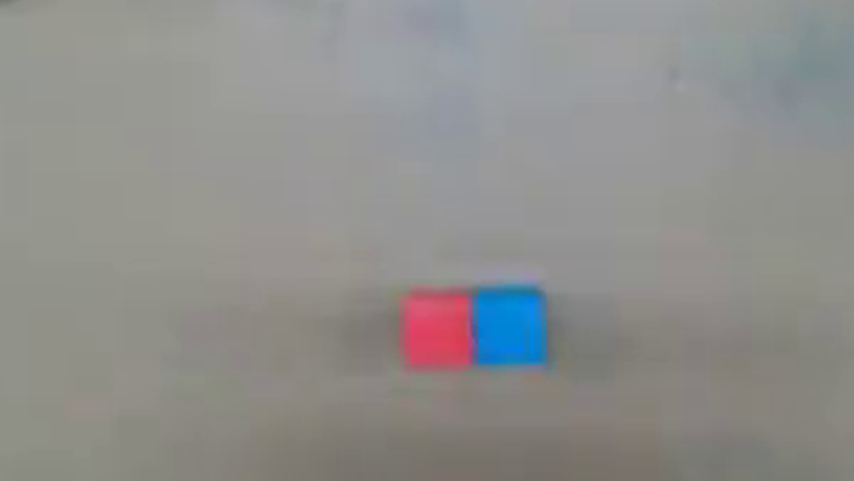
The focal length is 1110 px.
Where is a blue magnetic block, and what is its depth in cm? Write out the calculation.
Location: (505, 314)
Edges: (510, 288), (510, 365)
Size in the image = 365 − 288 = 77 px
Physical size ≈ 3.9 cm
Distance from the camera = focal length × physical size ÷ size in the image = 1110 × 3.9 ÷ 77 = 56.2 cm
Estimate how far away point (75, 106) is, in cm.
59.1
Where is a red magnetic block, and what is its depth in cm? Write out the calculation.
Location: (436, 317)
Edges: (438, 291), (438, 368)
Size in the image = 368 − 291 = 77 px
Physical size ≈ 3.9 cm
Distance from the camera = focal length × physical size ÷ size in the image = 1110 × 3.9 ÷ 77 = 56.2 cm
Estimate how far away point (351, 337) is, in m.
0.596
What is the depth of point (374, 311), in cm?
59.5
